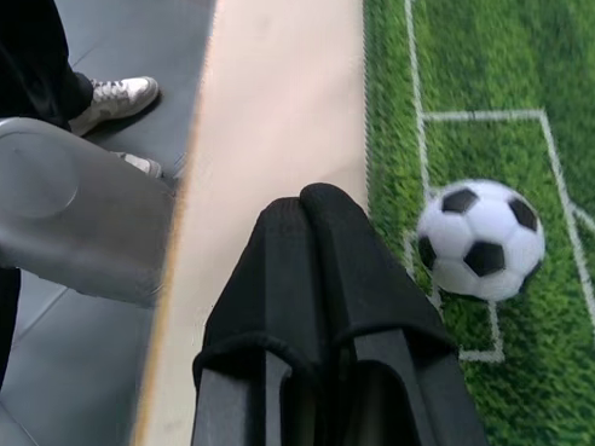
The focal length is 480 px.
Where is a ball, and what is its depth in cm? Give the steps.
Position in the image: (479, 232)
Edge pixels: (417, 240), (544, 240)
Span in the image = 544 - 417 = 127 px
Physical span: about 2.3 cm
Depth = focal length * physical span / span in the image = 480 * 2.3 / 127 = 8.7 cm
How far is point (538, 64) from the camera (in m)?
0.126
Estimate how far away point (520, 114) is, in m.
0.119
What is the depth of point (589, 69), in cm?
12.3
